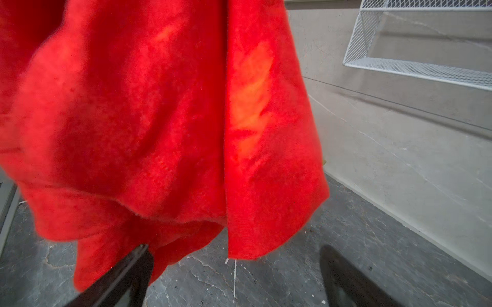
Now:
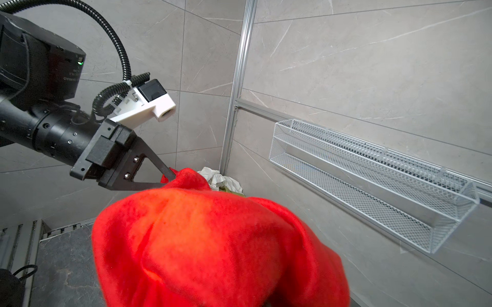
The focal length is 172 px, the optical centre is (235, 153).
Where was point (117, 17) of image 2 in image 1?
out of view
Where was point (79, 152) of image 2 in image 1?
moved
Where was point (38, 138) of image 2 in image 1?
moved
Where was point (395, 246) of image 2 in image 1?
out of view
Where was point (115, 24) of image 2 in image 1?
out of view
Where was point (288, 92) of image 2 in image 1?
out of view
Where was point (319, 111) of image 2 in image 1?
out of view
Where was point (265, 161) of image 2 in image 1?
[319, 84]
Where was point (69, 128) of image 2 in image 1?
out of view
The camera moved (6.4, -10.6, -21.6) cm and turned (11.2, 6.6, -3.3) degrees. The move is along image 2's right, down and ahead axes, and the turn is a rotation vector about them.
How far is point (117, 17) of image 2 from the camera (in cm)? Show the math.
Same point in image 1: out of view, so can't triangulate
Depth by eye ≈ 49.9 cm
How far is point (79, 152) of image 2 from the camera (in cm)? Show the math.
Same point in image 1: it moved, so can't triangulate
Depth by eye ≈ 19.2 cm
